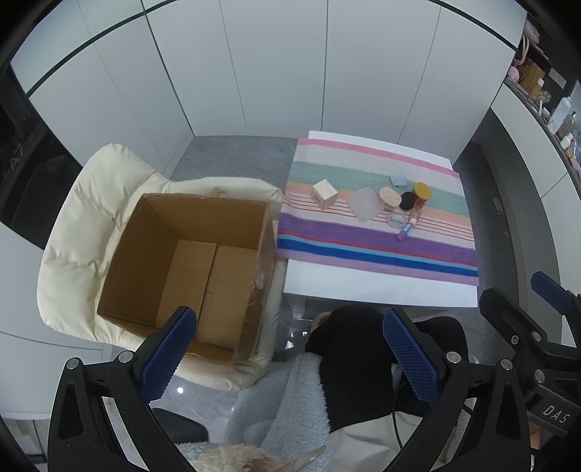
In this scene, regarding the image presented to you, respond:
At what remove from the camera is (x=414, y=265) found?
0.502 metres

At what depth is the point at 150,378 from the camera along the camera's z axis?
59 mm

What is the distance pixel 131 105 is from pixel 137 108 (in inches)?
1.69

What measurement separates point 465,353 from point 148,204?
760 millimetres

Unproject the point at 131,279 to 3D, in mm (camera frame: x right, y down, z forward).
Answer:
(-351, 82, 400)

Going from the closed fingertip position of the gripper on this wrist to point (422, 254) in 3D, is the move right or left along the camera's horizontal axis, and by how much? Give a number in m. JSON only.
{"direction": "right", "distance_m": 0.345}

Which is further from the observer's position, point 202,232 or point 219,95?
point 219,95

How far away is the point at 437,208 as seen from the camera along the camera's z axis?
1.842 ft

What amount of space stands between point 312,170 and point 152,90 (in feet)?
3.410

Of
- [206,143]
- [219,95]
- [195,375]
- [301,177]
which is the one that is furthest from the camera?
[206,143]

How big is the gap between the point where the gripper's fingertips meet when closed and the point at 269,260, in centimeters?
29.6

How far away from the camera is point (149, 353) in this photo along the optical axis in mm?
66

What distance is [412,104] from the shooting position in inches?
33.53

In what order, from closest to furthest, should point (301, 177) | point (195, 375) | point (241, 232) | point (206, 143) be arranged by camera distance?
point (195, 375), point (241, 232), point (301, 177), point (206, 143)

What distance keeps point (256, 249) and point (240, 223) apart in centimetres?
11.8

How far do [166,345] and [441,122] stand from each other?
1.380 m

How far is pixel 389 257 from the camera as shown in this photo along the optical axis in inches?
20.27

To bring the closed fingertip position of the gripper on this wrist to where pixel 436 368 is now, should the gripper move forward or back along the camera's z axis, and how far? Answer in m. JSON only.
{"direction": "back", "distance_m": 0.071}

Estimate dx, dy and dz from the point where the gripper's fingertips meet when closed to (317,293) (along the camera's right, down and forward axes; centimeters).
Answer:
(6.2, 8.1, 36.1)

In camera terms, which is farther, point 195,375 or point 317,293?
point 317,293

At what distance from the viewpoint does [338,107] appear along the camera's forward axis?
100.8cm

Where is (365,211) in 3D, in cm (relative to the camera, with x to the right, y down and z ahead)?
(20.0, -8.3, 56.4)

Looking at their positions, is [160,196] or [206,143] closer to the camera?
[160,196]

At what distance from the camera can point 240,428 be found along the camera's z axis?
1.017 feet

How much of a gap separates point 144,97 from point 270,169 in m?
0.842

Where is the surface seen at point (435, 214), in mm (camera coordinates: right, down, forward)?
(428, -81, 554)

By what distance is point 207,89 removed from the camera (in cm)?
98.8
